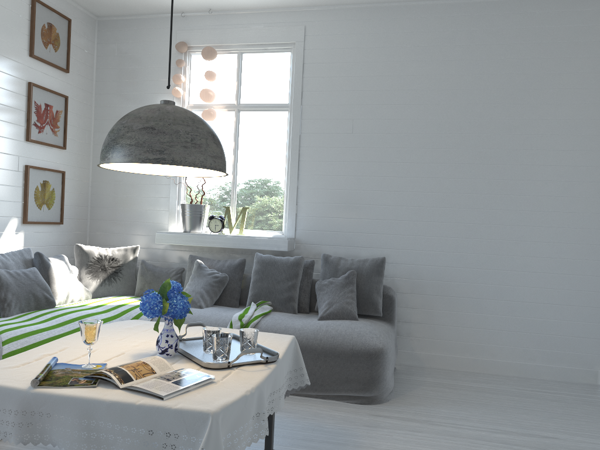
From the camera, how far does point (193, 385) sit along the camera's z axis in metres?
2.00

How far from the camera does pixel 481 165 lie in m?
5.15

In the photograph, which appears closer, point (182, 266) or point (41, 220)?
point (41, 220)

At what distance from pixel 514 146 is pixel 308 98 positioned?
2.13 m

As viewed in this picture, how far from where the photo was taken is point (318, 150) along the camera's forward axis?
5.51 metres

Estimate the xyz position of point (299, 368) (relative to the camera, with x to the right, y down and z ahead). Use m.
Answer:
(0.00, 0.76, 2.95)

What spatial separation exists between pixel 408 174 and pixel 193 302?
2490 mm

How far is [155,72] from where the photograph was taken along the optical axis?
5935mm

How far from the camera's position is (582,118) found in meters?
4.94

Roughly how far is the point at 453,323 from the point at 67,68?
16.0ft

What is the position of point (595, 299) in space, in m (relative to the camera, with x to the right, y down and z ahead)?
(2.80, 0.62, 4.92)

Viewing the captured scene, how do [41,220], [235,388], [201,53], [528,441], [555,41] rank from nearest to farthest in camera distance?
[235,388] < [528,441] < [555,41] < [41,220] < [201,53]

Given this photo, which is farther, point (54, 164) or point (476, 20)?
point (54, 164)

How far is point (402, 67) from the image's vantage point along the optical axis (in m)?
5.31

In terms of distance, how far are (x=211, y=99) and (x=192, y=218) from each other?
1.31 metres

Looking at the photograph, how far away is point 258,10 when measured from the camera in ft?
18.5

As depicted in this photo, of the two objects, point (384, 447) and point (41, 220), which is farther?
point (41, 220)

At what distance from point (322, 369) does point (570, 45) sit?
3.84 metres

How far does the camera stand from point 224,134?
5825 mm

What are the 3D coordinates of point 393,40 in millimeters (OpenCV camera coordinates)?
(959, -1993, 5329)

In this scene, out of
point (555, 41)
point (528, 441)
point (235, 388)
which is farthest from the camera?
point (555, 41)

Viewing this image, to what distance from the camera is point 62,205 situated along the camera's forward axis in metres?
5.64

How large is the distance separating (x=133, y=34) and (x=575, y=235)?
5.20 metres
